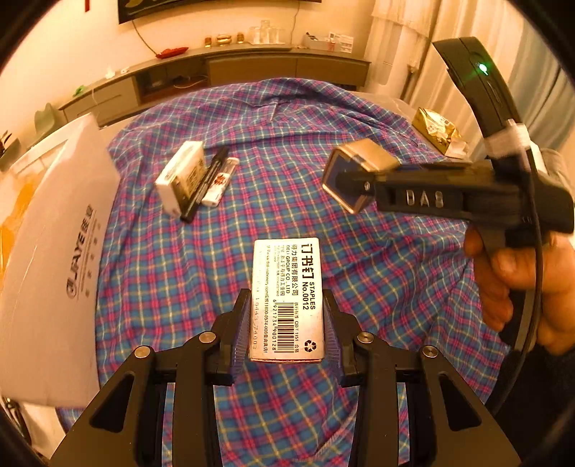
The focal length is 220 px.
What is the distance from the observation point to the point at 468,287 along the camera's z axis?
0.190 meters

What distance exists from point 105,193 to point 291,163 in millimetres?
250

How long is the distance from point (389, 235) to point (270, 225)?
0.130 meters

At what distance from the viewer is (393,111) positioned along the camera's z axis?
1.549ft

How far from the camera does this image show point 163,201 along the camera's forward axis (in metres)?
0.210

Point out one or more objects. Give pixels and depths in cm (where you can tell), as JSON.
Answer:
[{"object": "white cardboard box", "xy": [54, 252]}, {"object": "white packet", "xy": [182, 176], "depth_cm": 20.2}, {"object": "gold bag", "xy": [437, 131], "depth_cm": 37.2}, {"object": "black pen", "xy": [207, 187], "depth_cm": 24.6}]

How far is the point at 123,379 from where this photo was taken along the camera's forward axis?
1.89 inches

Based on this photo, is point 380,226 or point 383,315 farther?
point 380,226

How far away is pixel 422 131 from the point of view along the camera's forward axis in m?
0.408

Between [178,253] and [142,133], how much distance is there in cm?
28.7

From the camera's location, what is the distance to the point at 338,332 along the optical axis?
8.3 cm

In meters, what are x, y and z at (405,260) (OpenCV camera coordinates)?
(0.116, 0.022, 0.191)

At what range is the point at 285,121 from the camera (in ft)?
1.162

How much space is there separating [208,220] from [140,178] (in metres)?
0.136

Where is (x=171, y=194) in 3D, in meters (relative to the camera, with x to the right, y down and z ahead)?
(-0.114, -0.044, 0.201)

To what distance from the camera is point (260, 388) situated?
141mm

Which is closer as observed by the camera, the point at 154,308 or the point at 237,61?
the point at 154,308

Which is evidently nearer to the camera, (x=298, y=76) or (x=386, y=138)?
(x=386, y=138)
